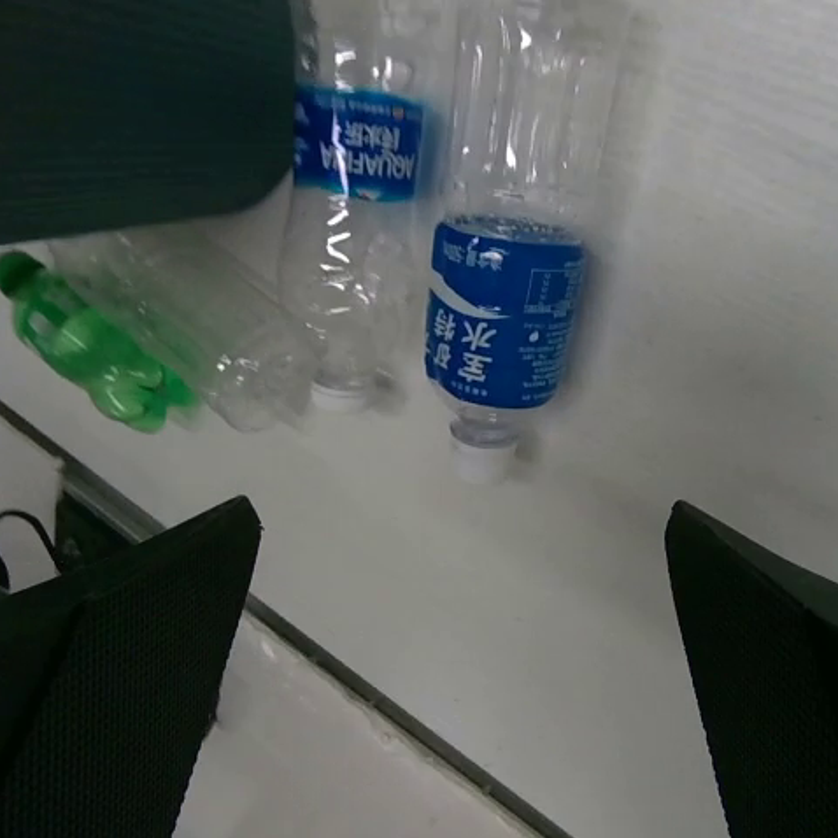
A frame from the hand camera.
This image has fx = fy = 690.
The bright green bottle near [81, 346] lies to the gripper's left.
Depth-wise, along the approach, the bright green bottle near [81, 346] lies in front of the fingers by 8.5 in.
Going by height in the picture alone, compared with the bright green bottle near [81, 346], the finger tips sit lower.
